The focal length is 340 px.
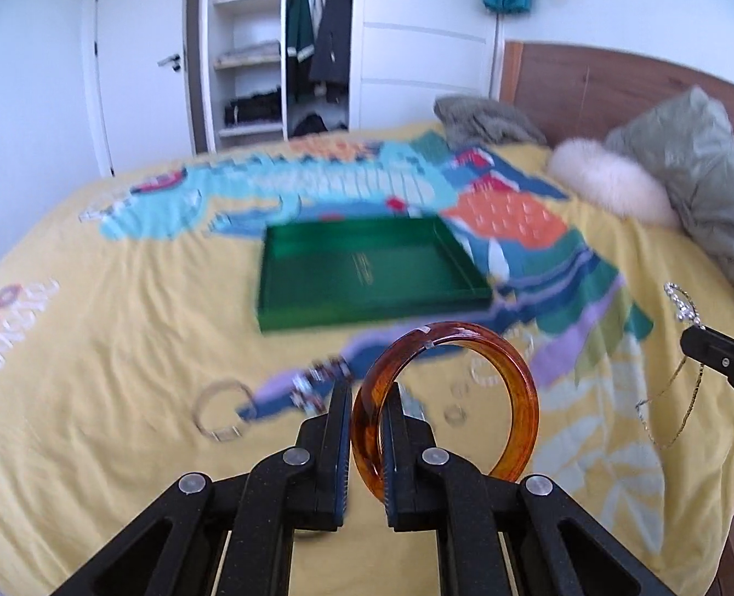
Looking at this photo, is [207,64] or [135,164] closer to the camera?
[207,64]

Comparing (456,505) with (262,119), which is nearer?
(456,505)

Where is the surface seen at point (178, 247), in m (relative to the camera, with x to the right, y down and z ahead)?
(-0.338, -0.091, 0.535)

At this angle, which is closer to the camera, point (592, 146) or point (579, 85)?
point (592, 146)

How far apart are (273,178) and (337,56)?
99.9 centimetres

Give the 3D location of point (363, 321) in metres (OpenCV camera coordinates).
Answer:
(-0.004, 0.029, 0.407)

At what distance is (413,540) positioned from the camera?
0.733 ft

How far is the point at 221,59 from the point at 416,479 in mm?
1922

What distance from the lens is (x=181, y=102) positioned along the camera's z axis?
156.0cm

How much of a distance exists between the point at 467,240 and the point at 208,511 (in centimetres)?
55.6

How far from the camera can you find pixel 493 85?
1401mm

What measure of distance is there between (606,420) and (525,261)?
0.966 feet

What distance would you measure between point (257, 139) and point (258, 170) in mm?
972

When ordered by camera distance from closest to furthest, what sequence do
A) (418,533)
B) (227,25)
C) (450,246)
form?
(418,533) → (450,246) → (227,25)

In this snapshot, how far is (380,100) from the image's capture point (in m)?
1.458

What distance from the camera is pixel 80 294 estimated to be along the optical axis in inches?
16.95

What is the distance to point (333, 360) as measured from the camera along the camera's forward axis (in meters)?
0.361

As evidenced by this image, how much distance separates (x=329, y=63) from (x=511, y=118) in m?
0.966

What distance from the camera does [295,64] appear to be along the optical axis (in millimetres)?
1359

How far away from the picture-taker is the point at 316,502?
0.213ft

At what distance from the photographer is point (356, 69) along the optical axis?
4.409 ft

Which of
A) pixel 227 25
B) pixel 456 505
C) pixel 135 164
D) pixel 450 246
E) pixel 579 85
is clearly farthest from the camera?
pixel 135 164

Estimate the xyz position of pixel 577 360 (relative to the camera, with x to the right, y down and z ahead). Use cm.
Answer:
(26.0, 7.7, 35.5)
